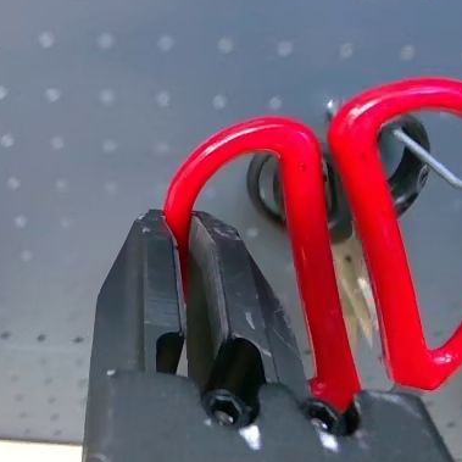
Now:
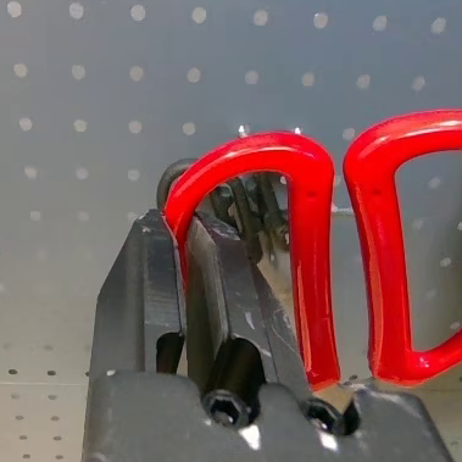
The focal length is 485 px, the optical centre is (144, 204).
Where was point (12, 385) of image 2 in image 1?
[76, 352]
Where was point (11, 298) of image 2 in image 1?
[81, 268]
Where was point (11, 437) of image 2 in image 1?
[71, 399]
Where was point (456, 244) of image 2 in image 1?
out of view
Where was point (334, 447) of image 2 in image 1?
on the gripper
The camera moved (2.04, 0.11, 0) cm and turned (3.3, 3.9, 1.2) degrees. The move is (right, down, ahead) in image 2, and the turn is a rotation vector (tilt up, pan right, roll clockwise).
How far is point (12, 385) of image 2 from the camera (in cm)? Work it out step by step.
Same point in image 1: (76, 352)
Lens distortion: small
Without the rotation = (76, 352) rotated by (-3.3, -3.9, -1.2) degrees = (44, 387)
Disparity in x = 44 − 12 = 32 px
Pixels from centre = 44 − 144 = -100 px
Depth = (focal length × move right − pixels from centre × move ahead) / disparity = (485 × 2.04 − (-100) × 0) / 32 = (989.4 − 0) / 32 = 989.4 / 32 = 30.9 cm
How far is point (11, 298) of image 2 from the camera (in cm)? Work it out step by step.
Same point in image 1: (81, 268)
Lens distortion: small
Without the rotation = (81, 268) rotated by (-3.3, -3.9, -1.2) degrees = (48, 299)
Disparity in x = 48 − 11 = 37 px
Pixels from centre = 48 − 144 = -96 px
Depth = (focal length × move right − pixels from centre × move ahead) / disparity = (485 × 2.04 − (-96) × 0) / 37 = (989.4 − 0) / 37 = 989.4 / 37 = 26.7 cm
